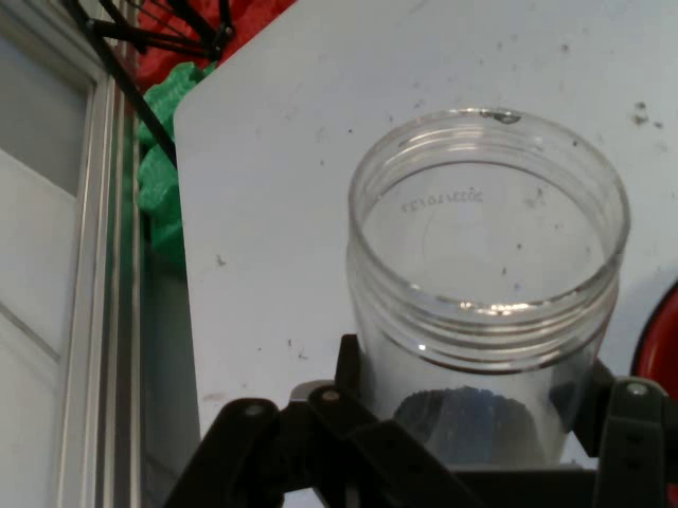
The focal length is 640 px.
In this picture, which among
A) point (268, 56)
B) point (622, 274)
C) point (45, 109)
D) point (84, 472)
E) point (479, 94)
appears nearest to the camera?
point (622, 274)

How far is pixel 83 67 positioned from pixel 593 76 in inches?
32.94

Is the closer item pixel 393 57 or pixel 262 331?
pixel 262 331

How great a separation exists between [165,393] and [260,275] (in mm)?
350

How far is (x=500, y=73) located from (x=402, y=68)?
0.100 metres

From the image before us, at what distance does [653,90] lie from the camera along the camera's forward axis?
0.386 meters

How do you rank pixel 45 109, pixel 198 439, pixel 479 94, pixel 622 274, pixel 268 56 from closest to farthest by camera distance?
pixel 622 274
pixel 479 94
pixel 268 56
pixel 198 439
pixel 45 109

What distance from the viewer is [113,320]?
66.0 cm

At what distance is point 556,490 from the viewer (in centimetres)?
10.8

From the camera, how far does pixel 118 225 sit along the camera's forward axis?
0.771 meters

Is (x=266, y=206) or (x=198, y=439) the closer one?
(x=266, y=206)

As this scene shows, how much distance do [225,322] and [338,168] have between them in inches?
6.10

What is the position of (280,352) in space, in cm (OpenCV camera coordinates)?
(-4.2, 7.0, 45.9)

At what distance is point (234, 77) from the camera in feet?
2.343

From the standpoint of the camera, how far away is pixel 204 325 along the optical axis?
525 mm

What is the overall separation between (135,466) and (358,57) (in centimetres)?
42.0

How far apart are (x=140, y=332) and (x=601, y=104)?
1.641ft

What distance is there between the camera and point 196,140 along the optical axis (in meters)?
0.694

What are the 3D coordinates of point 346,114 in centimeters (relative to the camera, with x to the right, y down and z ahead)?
(0.7, -12.2, 55.6)

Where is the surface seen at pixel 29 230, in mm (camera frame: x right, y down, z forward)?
(-360, -30, 753)

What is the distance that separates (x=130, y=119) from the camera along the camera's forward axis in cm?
94.9

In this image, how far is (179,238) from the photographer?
0.814 metres

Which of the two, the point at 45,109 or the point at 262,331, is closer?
the point at 262,331
